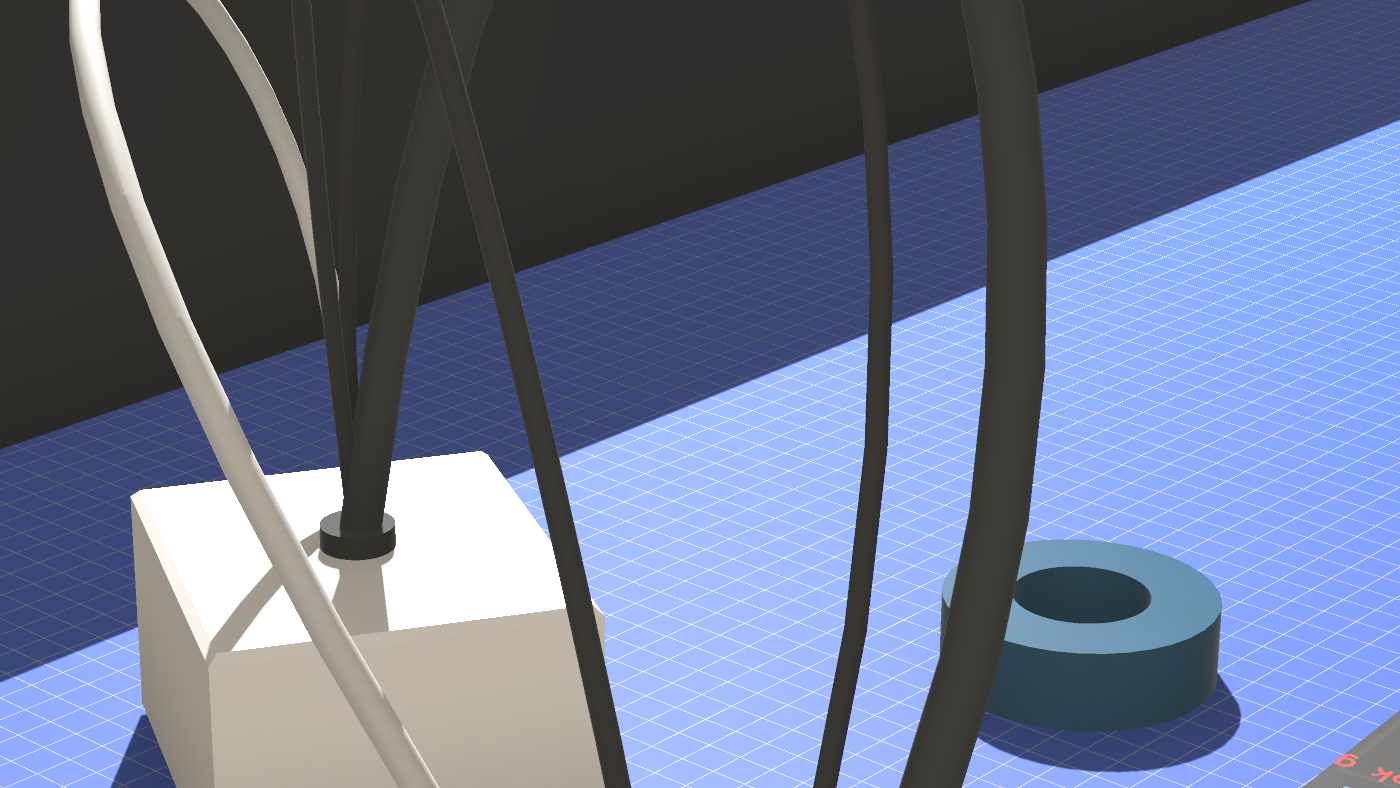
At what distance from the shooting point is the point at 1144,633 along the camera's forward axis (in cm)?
76.8

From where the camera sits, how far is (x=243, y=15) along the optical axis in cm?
97.8

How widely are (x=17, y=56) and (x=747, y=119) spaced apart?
0.313 m

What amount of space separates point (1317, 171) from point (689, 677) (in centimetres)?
45.0

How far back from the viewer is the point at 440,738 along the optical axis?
2.272 feet

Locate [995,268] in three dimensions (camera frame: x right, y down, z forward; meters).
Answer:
(0.042, -0.018, 0.493)

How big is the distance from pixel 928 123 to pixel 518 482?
38.7cm

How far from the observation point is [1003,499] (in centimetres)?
49.2

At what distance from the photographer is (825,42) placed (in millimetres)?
1185

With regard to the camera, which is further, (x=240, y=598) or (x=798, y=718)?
(x=798, y=718)

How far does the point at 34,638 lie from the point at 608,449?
0.179 m

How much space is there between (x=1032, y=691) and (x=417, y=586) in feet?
0.484

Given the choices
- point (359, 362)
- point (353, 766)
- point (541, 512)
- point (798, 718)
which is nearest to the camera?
point (353, 766)

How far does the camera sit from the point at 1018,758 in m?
0.752

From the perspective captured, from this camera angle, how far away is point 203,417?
0.503 meters

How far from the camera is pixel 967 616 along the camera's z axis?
49.4cm

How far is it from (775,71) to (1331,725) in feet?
1.492

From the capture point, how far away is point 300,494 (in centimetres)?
74.8

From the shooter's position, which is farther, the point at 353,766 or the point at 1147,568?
the point at 1147,568

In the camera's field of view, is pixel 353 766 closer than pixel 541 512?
Yes

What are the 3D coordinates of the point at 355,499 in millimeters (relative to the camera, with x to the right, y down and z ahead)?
(-71, 22, 712)

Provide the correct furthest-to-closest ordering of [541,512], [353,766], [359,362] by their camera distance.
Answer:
[359,362], [541,512], [353,766]

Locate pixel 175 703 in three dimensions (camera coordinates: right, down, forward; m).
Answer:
(-0.110, 0.065, 0.720)
